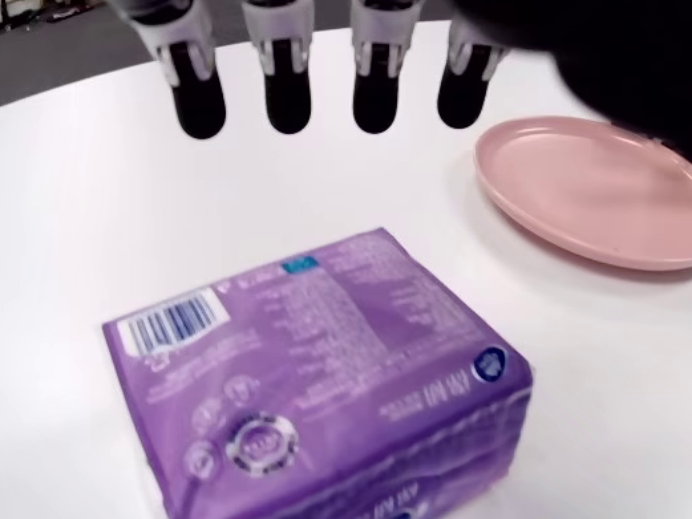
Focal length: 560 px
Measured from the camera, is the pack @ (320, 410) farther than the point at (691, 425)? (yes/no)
No.
